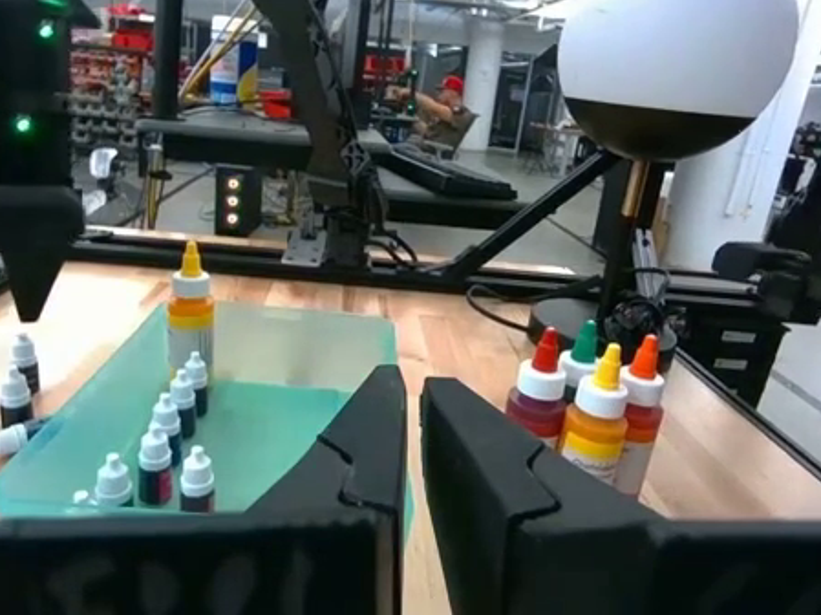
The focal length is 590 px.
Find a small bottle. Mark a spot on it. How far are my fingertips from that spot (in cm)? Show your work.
Where the fingertips would meet: at (420, 395), depth ≈ 11.0 cm
Small bottle: at (536, 405), depth ≈ 36.1 cm
Ahead = object depth - fingertip depth = 36.1 - 11.0 = 25.1 cm
Right of the fingertips ≈ 9.4 cm
Down from the fingertips ≈ 5.0 cm
Straight-line distance = sqrt(ahead^2 + right^2 + down^2) = sqrt(25.1^2 + 9.4^2 + 5.0^2) = 27.3 cm
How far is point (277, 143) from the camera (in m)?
1.264
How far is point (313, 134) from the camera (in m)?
0.696
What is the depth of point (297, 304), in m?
0.848
